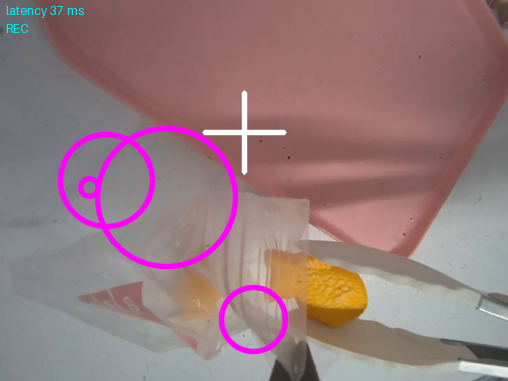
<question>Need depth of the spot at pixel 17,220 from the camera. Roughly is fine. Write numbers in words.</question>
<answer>Seventeen centimetres</answer>
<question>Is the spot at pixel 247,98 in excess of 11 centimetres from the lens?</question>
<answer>Yes</answer>
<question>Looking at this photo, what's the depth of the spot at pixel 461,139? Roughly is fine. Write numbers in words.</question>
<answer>Twenty-three centimetres</answer>
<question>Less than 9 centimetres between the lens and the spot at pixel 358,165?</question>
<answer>No</answer>
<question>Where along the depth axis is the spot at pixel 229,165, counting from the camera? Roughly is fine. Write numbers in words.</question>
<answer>Nineteen centimetres</answer>
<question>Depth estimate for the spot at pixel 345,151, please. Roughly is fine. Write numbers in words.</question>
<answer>Twenty-one centimetres</answer>
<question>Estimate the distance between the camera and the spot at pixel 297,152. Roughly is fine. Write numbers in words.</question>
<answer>Twenty centimetres</answer>
